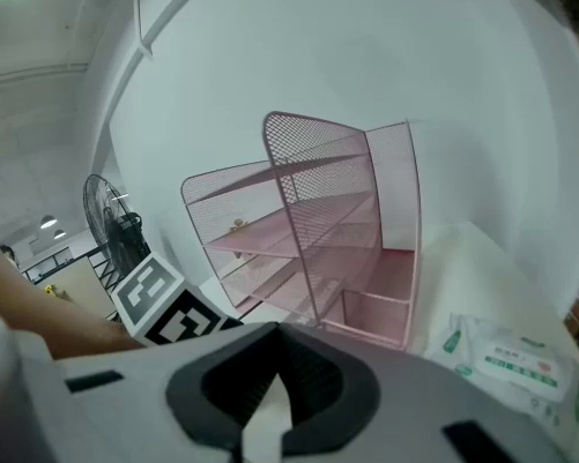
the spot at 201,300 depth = 135 mm
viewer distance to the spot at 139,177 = 1049 mm
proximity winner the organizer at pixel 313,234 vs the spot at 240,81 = The organizer at pixel 313,234
